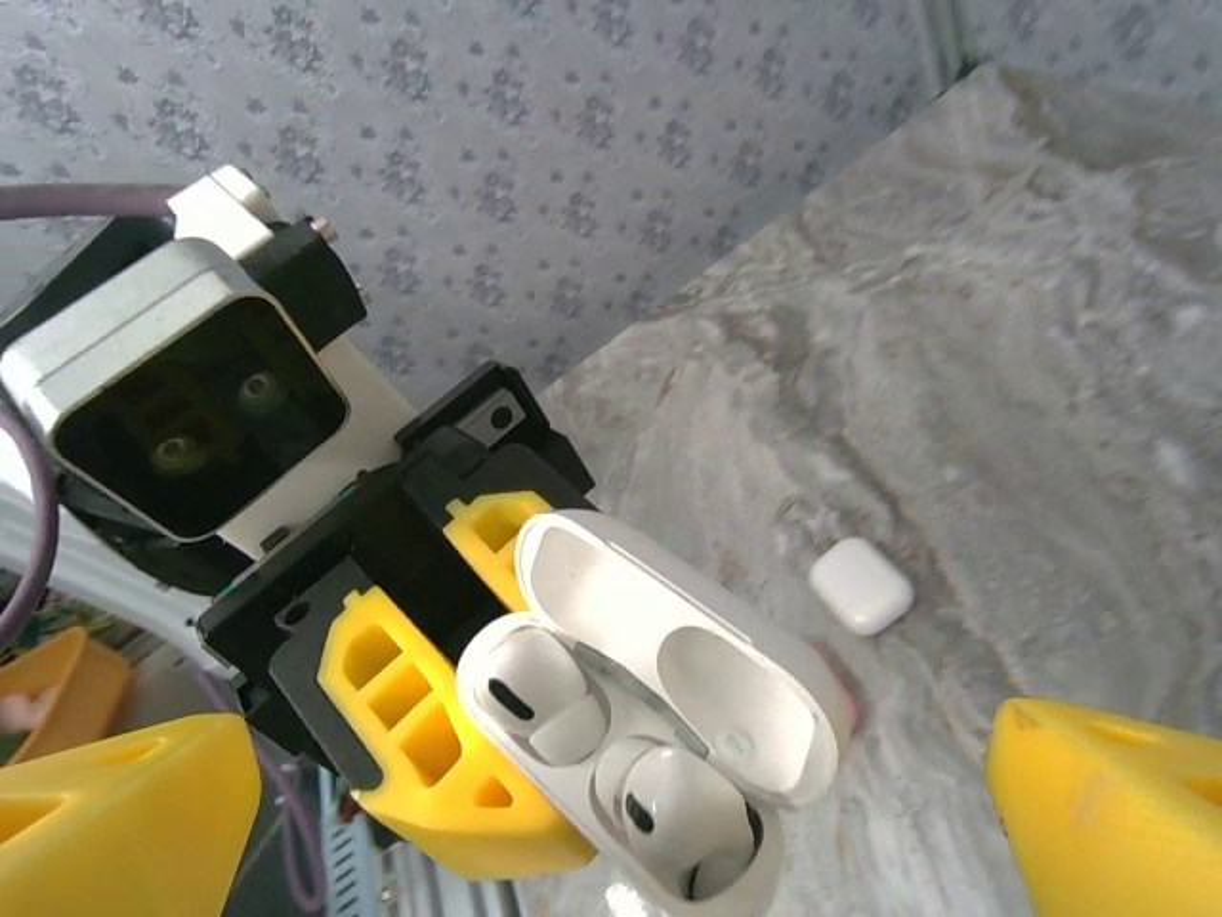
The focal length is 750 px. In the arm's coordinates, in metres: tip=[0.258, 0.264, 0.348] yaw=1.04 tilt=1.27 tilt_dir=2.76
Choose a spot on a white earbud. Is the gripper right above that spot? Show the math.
White earbud: pixel (531, 686)
Spot straight below the gripper: (665, 779)
Error right in the image: about -0.021 m
Error up in the image: about 0.018 m
Image right, in the arm's axes = (cos(yaw), sin(yaw)) = (cos(1.04), sin(1.04)) = (0.506, 0.862)
Image up, in the arm's axes = (-sin(yaw), cos(yaw)) = (-0.862, 0.506)
Move = error right * image right + error up * image up = -0.021 * (0.506, 0.862) + 0.018 * (-0.862, 0.506) = (-0.026, -0.009) m
Goal = tip + move = (0.258, 0.264) + (-0.026, -0.009) = (0.232, 0.255) m
Distance to move = sqrt((-0.026)^2 + (-0.009)^2) = 0.028 m
Lined up (within 0.02 m)? 0.028 >= 0.02, so no
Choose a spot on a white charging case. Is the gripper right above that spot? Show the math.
White charging case: pixel (749, 696)
Spot straight below the gripper: (665, 779)
Error right in the image: about 0.013 m
Error up in the image: about 0.010 m
Image right, in the arm's axes = (cos(yaw), sin(yaw)) = (cos(1.04), sin(1.04)) = (0.506, 0.862)
Image up, in the arm's axes = (-sin(yaw), cos(yaw)) = (-0.862, 0.506)
Move = error right * image right + error up * image up = 0.013 * (0.506, 0.862) + 0.010 * (-0.862, 0.506) = (-0.002, 0.016) m
Goal = tip + move = (0.258, 0.264) + (-0.002, 0.016) = (0.256, 0.280) m
Distance to move = sqrt((-0.002)^2 + 0.016^2) = 0.016 m
Lined up (within 0.02 m)? 0.016 < 0.02, so yes
